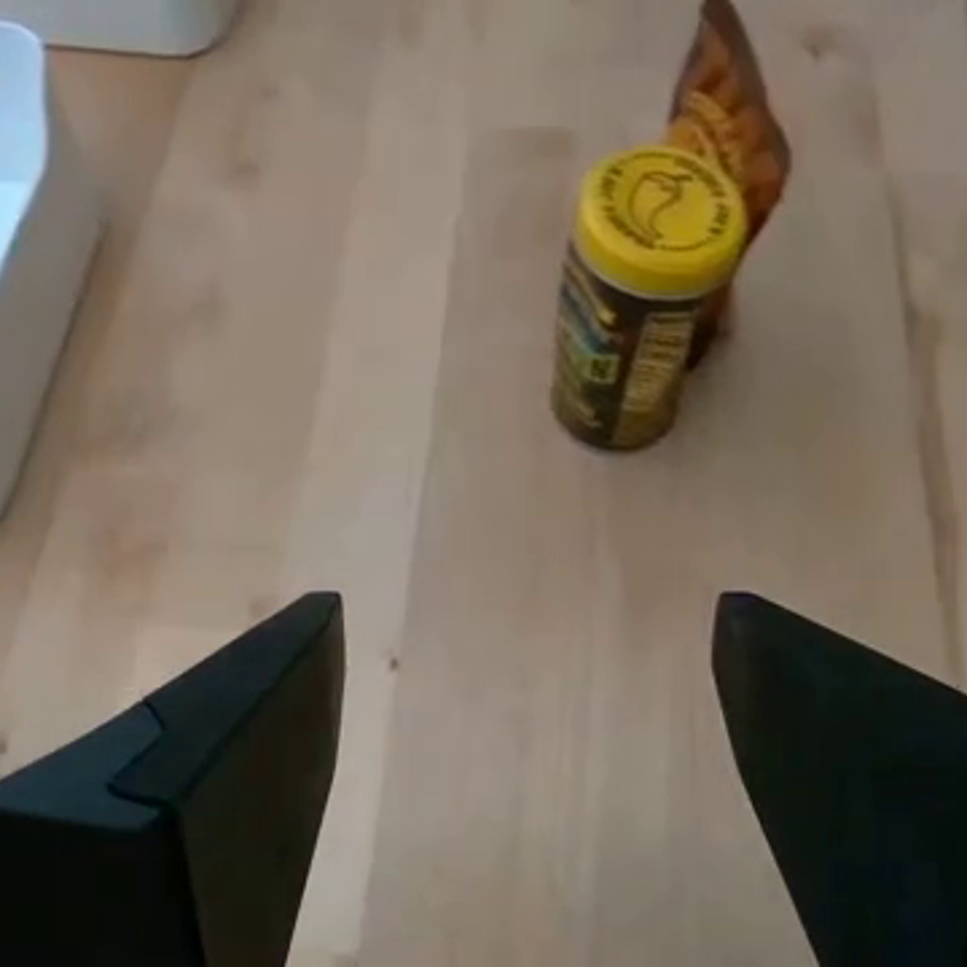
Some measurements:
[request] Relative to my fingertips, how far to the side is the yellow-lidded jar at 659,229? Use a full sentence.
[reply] The horizontal offset in the image from the tool tip to the yellow-lidded jar at 659,229 is 0.048 meters to the right.
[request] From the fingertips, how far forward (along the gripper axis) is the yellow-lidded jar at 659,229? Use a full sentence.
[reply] Along the tool axis, the yellow-lidded jar at 659,229 sits beyond the tool tip by 0.156 meters.
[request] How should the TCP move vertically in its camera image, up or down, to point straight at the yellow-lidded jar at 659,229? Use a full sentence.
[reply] As shown by the wrist cam, the gripper reaches the yellow-lidded jar at 659,229 in aim by moving up.
